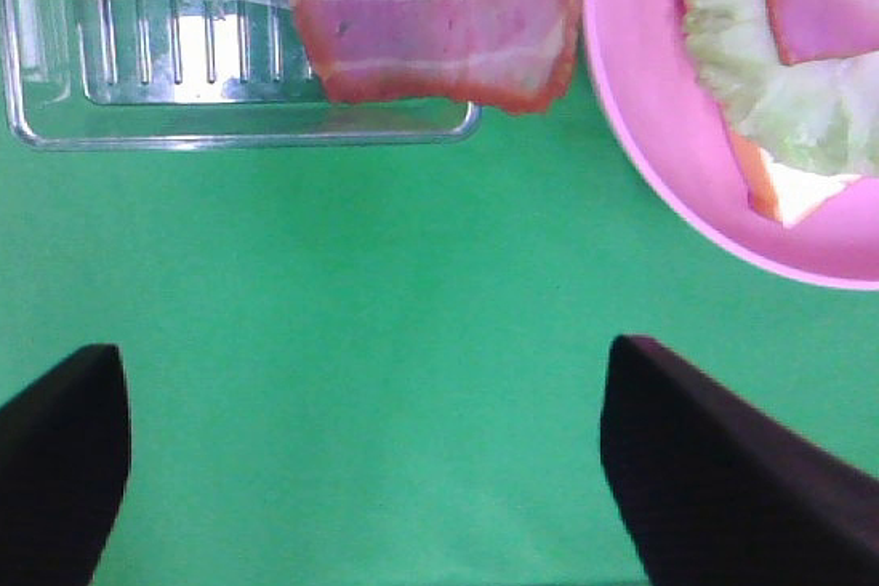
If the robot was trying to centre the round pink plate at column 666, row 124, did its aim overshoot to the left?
Yes.
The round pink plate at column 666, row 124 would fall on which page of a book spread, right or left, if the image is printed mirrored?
Left.
